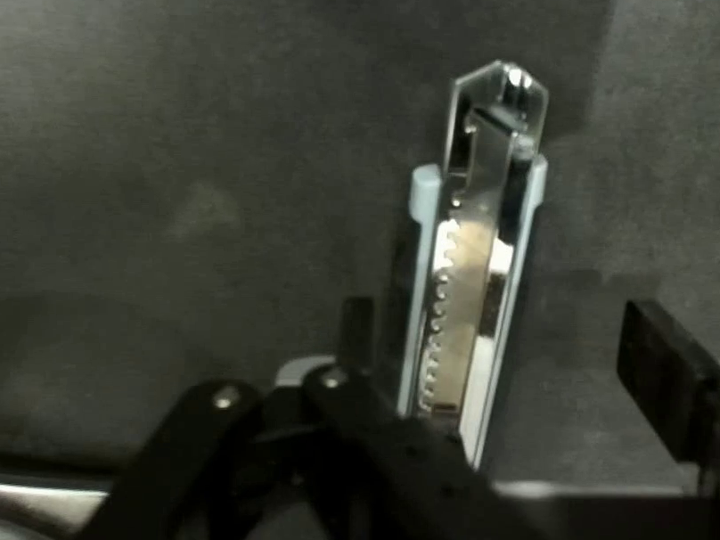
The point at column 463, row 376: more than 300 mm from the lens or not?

No

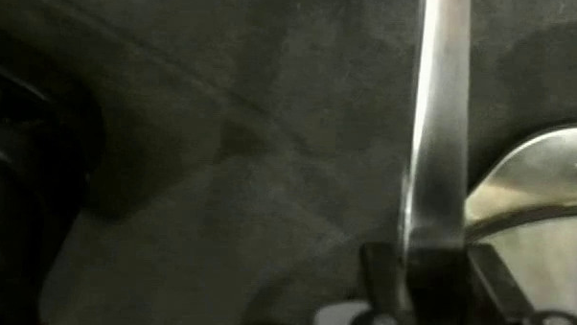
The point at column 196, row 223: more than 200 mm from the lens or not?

Yes

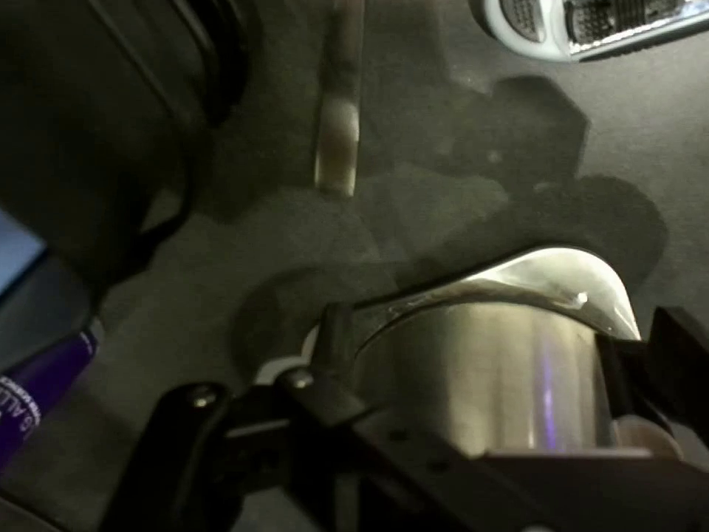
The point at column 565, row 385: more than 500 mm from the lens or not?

No

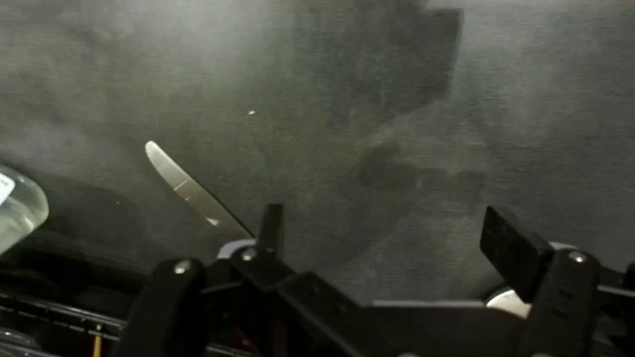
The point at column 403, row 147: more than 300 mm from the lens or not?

No

